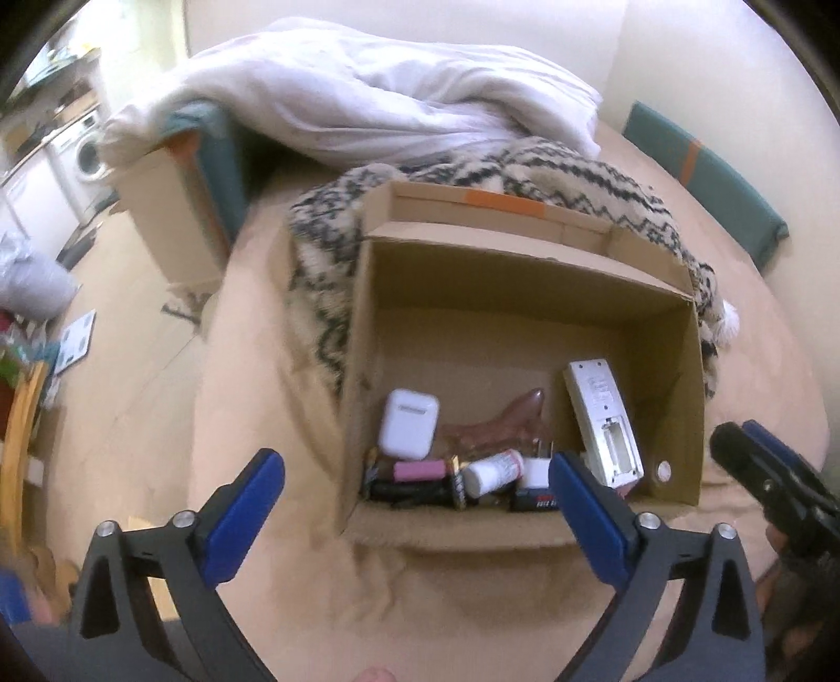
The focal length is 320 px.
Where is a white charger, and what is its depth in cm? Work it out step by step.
Location: (409, 420)
Endpoints: (401, 458), (415, 392)
Apparent size = sqrt((415 - 401)**2 + (458 - 392)**2) = 67 px
True size ~ 5.5 cm
Depth = focal length * true size / apparent size = 320 * 5.5 / 67 = 26.3 cm
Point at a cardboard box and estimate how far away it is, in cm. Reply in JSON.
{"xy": [479, 292], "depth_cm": 26.0}
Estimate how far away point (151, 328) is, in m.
0.862
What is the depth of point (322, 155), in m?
0.426
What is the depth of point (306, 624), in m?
0.184
